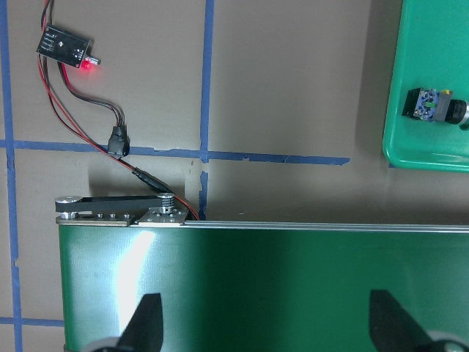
finger alignment to the green tray at 432,51 (inches; use signs: + is left and down) = -8.9, -7.2
jaw tips to the green tray at 432,51 forward along the tool axis (inches) = 11.0
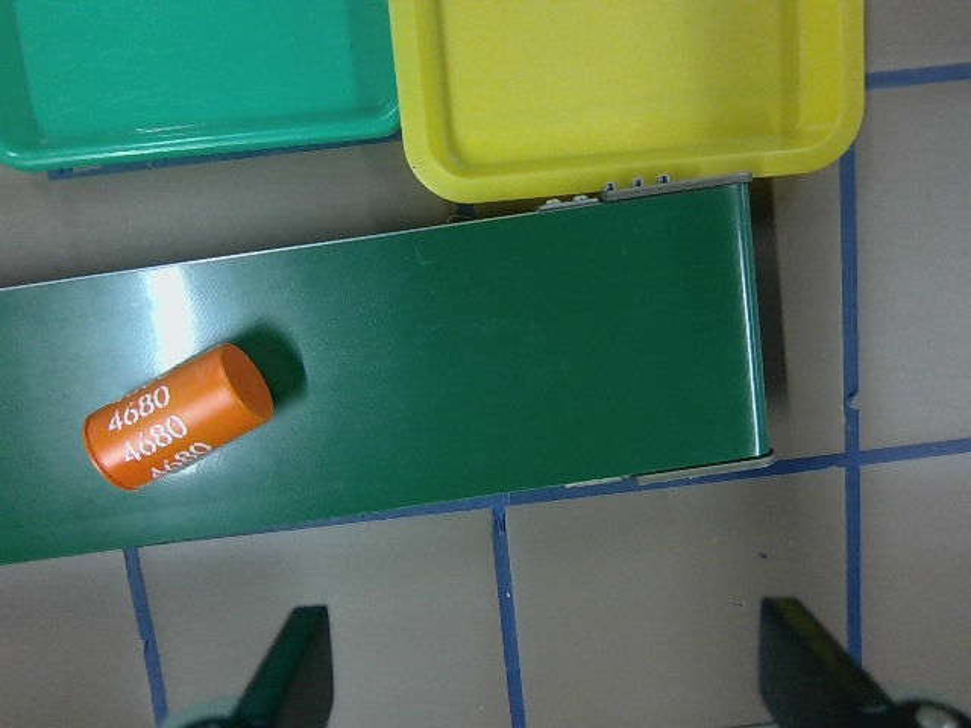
finger alignment to the green tray at 109,82 (inches; count left and down as positive) = +9.3, -7.7
jaw tips to the green tray at 109,82 forward along the tool axis (inches) = 11.0
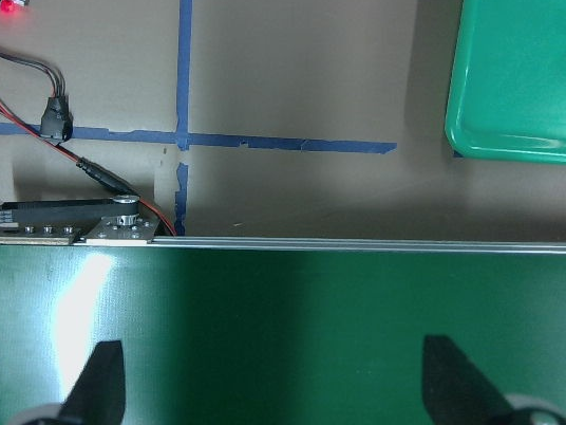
finger alignment to the green tray at 506,113 (inches; use signs: + is left and down) = -8.8, -3.1
jaw tips to the green tray at 506,113 forward along the tool axis (inches) = 10.8
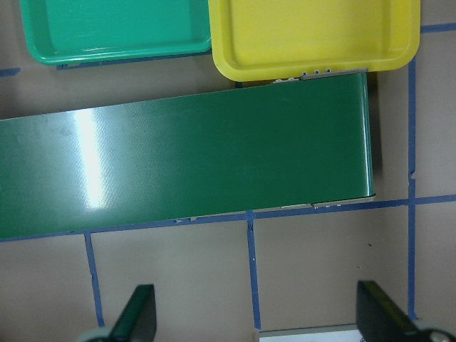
finger alignment to the yellow tray at 265,39 (inches; count left and down as positive) = -1.4, -8.0
jaw tips to the green tray at 67,31 forward along the tool axis (inches) = 12.3
